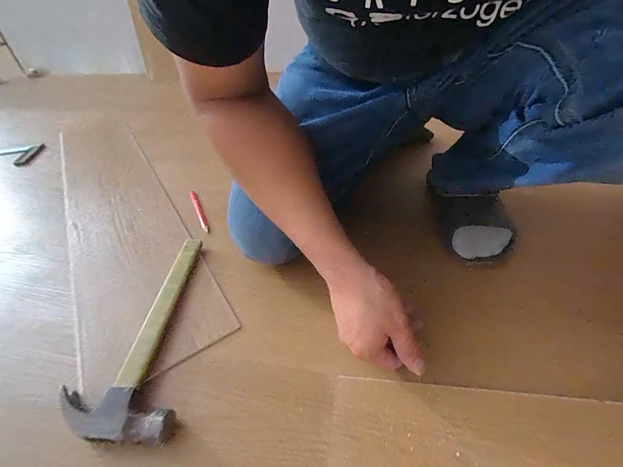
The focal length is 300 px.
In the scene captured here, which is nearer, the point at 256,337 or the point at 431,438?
the point at 431,438

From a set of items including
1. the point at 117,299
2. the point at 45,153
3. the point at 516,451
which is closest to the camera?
the point at 516,451

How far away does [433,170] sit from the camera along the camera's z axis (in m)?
0.557

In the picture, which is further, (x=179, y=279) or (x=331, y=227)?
(x=179, y=279)

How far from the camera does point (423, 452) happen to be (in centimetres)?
27.6

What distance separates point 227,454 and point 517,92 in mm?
430

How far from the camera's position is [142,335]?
0.365m

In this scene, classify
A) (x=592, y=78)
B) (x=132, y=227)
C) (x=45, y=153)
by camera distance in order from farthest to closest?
1. (x=45, y=153)
2. (x=132, y=227)
3. (x=592, y=78)

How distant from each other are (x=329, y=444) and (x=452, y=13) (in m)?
0.413

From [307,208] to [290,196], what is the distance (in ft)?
0.069

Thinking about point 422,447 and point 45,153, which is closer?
point 422,447

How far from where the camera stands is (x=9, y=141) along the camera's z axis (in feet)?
3.997

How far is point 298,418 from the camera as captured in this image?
12.30 inches

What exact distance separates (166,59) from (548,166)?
120.6cm

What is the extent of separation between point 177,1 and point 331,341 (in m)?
0.364

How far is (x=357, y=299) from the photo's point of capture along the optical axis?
0.981ft

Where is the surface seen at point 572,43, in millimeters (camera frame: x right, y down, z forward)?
(179, -130, 206)

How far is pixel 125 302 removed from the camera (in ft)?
1.414

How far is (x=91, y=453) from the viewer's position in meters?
0.301

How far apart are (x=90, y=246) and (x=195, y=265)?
8.74 inches

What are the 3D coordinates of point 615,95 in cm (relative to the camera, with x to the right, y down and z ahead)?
(18.4, -8.3, 18.2)

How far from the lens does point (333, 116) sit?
37.8cm

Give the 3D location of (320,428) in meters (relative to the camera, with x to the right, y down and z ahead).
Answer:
(0.009, 0.196, 0.303)
